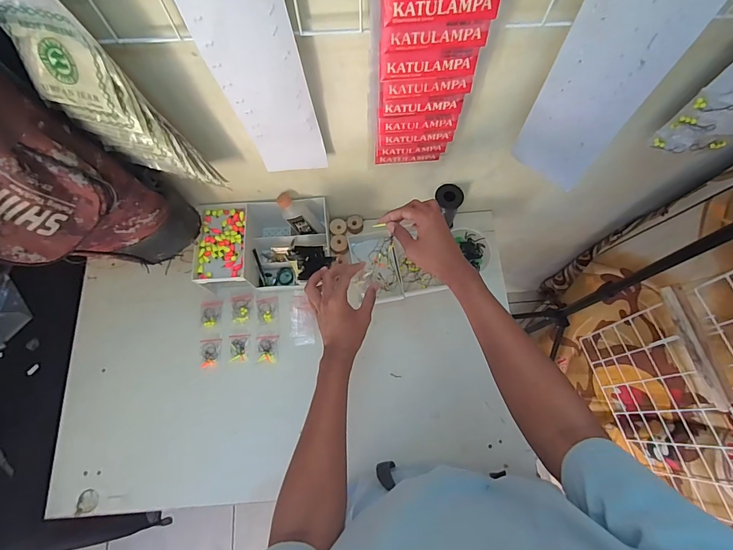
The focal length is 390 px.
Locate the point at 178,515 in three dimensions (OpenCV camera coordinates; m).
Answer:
(-0.606, 0.778, 1.258)

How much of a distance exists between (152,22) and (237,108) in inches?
4.28

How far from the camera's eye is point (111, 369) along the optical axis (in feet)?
2.332

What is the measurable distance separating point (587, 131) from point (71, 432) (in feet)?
3.016

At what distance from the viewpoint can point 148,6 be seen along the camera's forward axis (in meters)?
0.356

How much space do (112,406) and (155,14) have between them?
632 mm

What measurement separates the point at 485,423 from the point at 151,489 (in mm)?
569

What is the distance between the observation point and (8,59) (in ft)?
1.195

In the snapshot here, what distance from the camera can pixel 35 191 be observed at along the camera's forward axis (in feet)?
1.363

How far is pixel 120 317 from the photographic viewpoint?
73.7 centimetres

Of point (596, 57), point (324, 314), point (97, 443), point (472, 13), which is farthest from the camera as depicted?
point (97, 443)

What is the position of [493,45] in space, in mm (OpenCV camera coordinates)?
(138, -248, 417)

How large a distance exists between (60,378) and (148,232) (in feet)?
1.176

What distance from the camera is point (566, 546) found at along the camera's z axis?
279 millimetres

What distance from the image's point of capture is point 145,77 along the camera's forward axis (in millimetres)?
440

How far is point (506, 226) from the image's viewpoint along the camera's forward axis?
0.846 m

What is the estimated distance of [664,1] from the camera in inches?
12.31

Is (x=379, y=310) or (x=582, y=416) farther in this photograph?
(x=379, y=310)

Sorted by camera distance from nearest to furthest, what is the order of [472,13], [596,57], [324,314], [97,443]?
[472,13] → [596,57] → [324,314] → [97,443]

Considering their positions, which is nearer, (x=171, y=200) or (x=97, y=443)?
(x=171, y=200)

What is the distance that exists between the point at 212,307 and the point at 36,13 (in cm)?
49.0

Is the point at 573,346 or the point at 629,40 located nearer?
the point at 629,40

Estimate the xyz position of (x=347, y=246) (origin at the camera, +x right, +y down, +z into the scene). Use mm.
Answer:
(-37, -55, 745)
